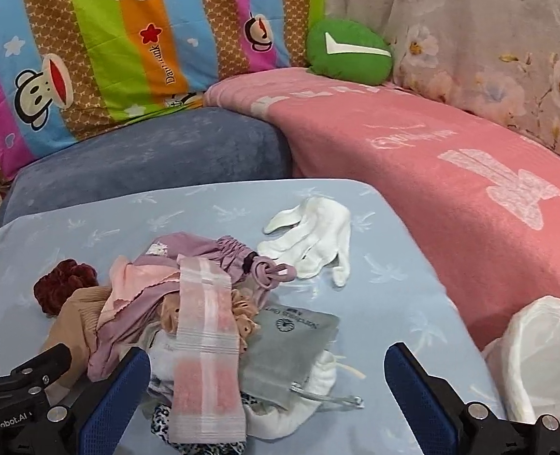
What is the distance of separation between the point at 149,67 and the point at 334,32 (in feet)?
2.321

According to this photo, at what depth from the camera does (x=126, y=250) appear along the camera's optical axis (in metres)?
0.325

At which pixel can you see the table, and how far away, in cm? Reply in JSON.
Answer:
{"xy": [402, 311], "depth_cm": 25.2}

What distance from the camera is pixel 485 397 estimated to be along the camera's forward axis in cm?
17.2

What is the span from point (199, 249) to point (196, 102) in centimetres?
86.5

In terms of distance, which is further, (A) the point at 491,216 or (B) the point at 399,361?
(A) the point at 491,216

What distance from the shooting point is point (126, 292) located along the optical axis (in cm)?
20.3

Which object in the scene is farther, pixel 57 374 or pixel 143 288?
pixel 143 288

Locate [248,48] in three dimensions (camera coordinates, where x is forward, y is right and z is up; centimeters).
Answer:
(92.4, -10.3, 64.2)

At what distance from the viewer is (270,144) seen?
2.378ft

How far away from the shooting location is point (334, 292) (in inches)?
10.74

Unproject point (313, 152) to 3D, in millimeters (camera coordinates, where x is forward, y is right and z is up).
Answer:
(617, 70, 159)

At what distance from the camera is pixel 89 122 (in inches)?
28.93

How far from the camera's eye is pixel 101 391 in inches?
2.78

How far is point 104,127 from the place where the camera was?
0.780 meters

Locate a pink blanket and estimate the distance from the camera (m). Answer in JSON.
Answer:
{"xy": [483, 176], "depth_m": 0.392}

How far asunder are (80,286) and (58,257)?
5.09 inches

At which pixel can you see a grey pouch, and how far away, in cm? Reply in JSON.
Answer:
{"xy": [291, 350], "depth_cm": 19.8}

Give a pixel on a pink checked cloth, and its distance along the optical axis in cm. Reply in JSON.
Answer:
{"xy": [206, 355], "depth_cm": 15.3}

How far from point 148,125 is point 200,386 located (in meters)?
0.879

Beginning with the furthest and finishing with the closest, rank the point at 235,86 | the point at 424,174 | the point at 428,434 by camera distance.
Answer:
the point at 235,86, the point at 424,174, the point at 428,434

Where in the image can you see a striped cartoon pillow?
[97, 36]

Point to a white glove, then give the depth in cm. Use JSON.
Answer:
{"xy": [312, 234], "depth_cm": 31.2}
